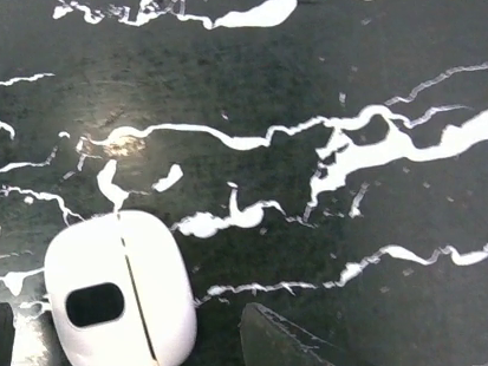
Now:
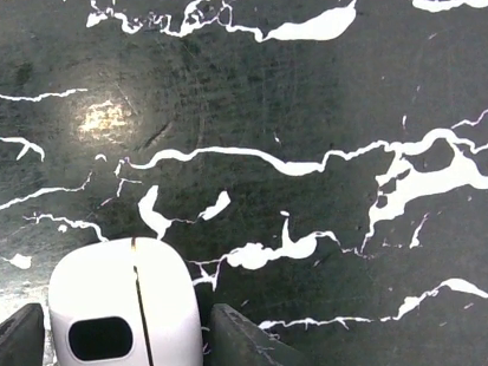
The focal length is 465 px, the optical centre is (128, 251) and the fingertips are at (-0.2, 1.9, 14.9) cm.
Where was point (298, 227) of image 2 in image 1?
[245, 197]
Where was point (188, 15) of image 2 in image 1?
[144, 7]
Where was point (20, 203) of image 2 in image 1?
out of view
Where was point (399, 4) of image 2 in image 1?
out of view
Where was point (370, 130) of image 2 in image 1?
[310, 107]
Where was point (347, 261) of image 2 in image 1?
[292, 229]
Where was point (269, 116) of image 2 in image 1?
[218, 95]
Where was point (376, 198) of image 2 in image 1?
[317, 171]
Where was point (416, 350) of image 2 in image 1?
[359, 315]
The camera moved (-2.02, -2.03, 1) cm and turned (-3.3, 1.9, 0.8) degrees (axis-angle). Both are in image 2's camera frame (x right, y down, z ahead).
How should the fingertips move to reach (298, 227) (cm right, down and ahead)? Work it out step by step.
Same point in image 1: (245, 197)
Lens distortion: small
With the camera's turn undone = (245, 197) rotated by (3.3, -1.9, -0.8) degrees = (229, 169)
Shift in x = 229 − 298 = -69 px
Pixels from centre = 229 − 128 = 101 px
Depth = (focal length × move right − pixels from centre × move ahead) ÷ shift = (465 × (-2.02) − 101 × 1) ÷ (-69) = (-939.3 − 101) ÷ (-69) = -1040.3 ÷ (-69) = 15.1 cm
Right of the camera = (x − centre x) × depth ÷ focal length = (298 − 128) × 15.1 ÷ 465 = 5.5 cm
Down from the camera = (y − centre y) × depth ÷ focal length = (227 − 251) × 15.1 ÷ 465 = -0.8 cm
From the fingertips = (right, down, depth) − fingertips = (5.5, -0.8, 15.1) − (-0.2, 1.9, 14.9) = (5.7, -2.7, 0.2) cm
Between the fingers? no
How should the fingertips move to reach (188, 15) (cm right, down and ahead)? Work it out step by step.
Same point in image 1: (144, 7)
Lens distortion: small
With the camera's turn undone = (144, 7) rotated by (3.3, -1.9, -0.8) degrees = (125, -28)
Shift in x = 125 − 188 = -63 px
Pixels from centre = 125 − 128 = -3 px
Depth = (focal length × move right − pixels from centre × move ahead) ÷ shift = (465 × (-2.02) − (-3) × 1) ÷ (-63) = (-939.3 − (-3)) ÷ (-63) = -936.3 ÷ (-63) = 14.9 cm
Right of the camera = (x − centre x) × depth ÷ focal length = (188 − 128) × 14.9 ÷ 465 = 1.9 cm
Down from the camera = (y − centre y) × depth ÷ focal length = (15 − 251) × 14.9 ÷ 465 = -7.6 cm
From the fingertips = (right, down, depth) − fingertips = (1.9, -7.6, 14.9) − (-0.2, 1.9, 14.9) = (2.1, -9.5, 0.0) cm
Between the fingers? no
